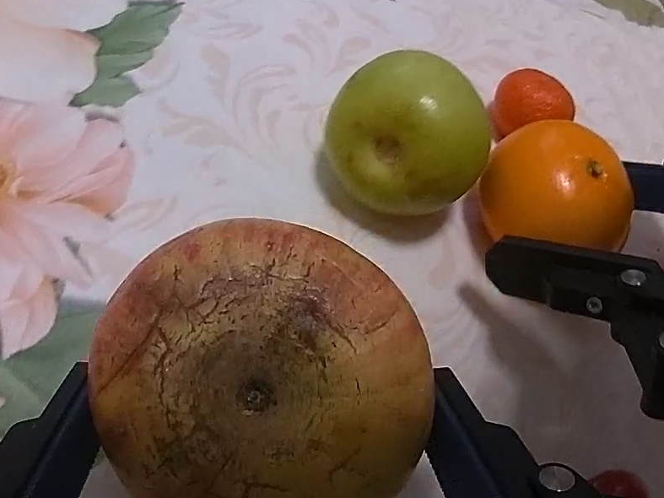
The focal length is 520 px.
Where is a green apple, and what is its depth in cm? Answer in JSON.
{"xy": [406, 126], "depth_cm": 14.2}
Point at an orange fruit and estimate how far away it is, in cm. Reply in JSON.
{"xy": [552, 183], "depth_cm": 14.3}
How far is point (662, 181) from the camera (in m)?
0.152
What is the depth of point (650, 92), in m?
0.256
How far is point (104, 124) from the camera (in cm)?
17.4
